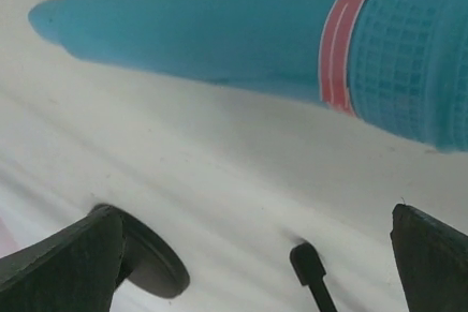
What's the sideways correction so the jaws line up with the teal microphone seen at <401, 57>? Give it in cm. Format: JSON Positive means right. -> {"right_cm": 3}
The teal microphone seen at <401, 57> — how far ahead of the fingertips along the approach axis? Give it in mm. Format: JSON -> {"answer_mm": 5}
